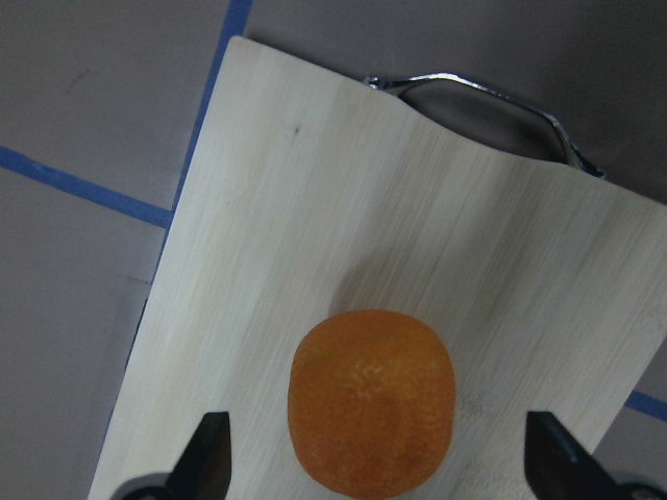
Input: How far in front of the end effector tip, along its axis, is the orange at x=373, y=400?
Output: 0.02 metres ahead.
